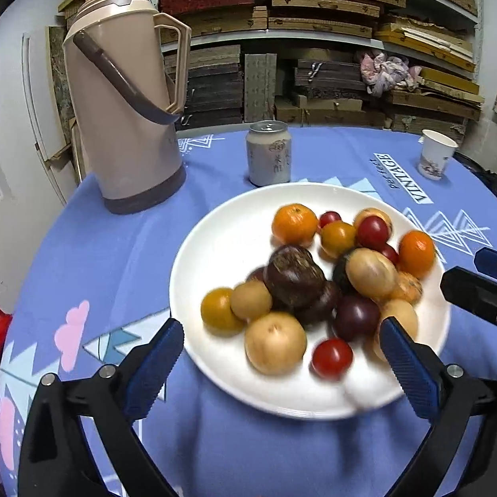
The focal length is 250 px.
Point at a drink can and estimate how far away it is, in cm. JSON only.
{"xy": [268, 153], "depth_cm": 31.2}
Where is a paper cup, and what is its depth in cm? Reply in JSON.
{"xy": [436, 153], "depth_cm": 35.6}
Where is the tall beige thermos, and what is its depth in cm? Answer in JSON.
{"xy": [130, 111], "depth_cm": 22.7}
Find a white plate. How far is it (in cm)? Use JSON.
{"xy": [210, 235], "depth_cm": 24.7}
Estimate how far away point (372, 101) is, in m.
1.124
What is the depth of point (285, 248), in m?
0.225
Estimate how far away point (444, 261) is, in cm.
25.7
